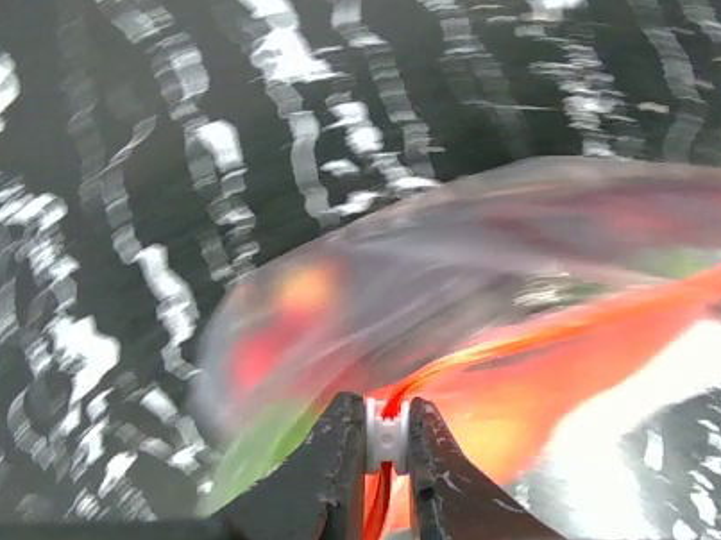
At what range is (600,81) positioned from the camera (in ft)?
1.200

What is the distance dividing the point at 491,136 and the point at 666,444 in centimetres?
18.4

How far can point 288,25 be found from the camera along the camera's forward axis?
37.9 centimetres

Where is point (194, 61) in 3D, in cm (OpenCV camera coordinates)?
(-8.7, -10.9, 38.1)

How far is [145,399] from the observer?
1.200ft

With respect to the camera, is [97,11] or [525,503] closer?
[525,503]

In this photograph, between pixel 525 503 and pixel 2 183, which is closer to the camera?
pixel 525 503

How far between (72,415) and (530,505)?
0.243 meters

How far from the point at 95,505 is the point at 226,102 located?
22.1 cm

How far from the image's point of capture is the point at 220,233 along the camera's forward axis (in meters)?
0.371

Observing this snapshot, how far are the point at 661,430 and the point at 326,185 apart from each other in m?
0.215

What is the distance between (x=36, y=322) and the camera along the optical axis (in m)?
0.373

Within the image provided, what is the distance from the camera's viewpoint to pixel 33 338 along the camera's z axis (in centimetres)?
37.3

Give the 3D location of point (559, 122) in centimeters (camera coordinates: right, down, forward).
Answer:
(10.4, -7.7, 36.5)

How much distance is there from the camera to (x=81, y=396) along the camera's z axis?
36.8 cm

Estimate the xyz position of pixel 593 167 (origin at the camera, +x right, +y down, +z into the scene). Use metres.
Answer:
(0.120, -0.053, 0.358)

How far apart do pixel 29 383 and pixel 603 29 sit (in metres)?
0.355

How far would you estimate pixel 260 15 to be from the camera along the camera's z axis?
0.381 meters

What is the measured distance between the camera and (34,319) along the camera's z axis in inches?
14.71

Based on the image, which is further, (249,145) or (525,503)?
(249,145)

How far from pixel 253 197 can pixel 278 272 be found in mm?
42
